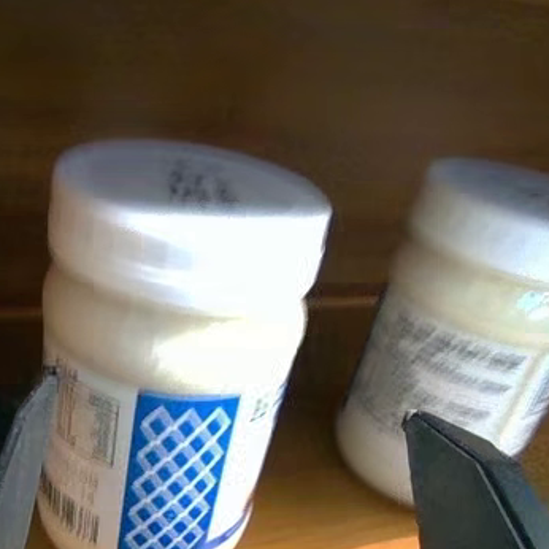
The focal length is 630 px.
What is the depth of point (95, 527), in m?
0.151
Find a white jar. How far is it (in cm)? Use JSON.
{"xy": [173, 368], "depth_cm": 12.7}
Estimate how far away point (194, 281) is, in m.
0.119
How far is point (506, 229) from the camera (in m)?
0.154
